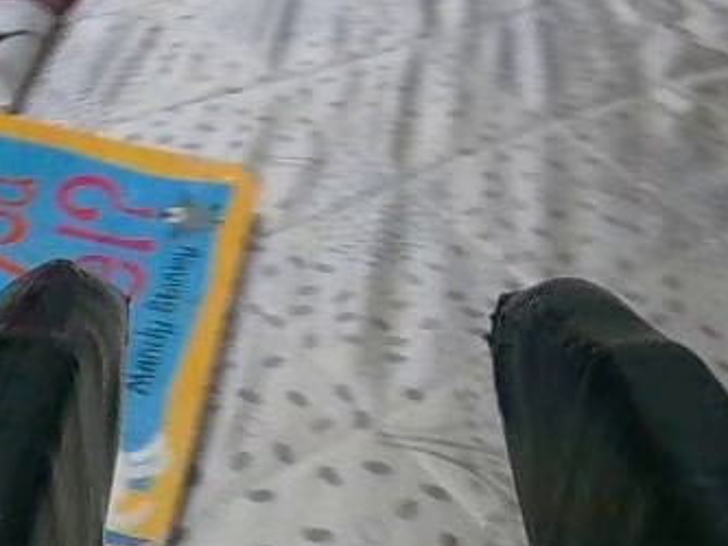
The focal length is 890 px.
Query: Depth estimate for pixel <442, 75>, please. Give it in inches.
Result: ~18.6 inches.
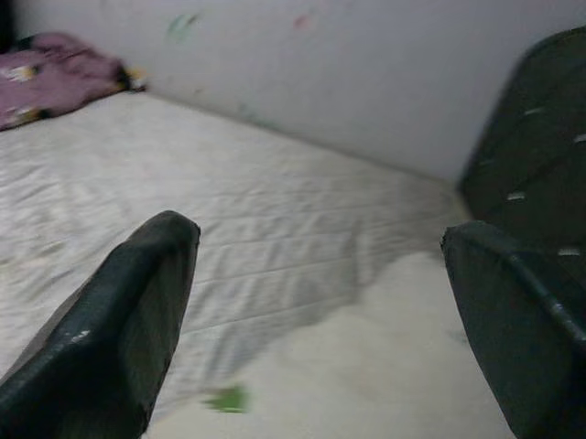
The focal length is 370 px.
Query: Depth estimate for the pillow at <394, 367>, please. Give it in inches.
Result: ~14.6 inches.
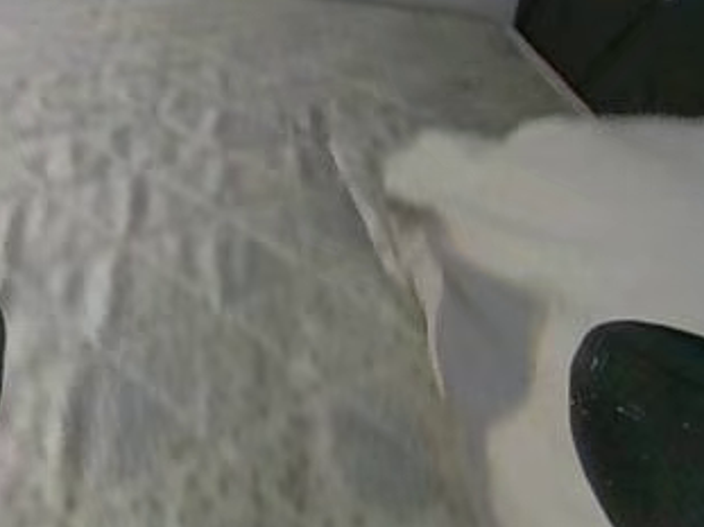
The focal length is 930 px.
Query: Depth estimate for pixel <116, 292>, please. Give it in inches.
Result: ~23.1 inches.
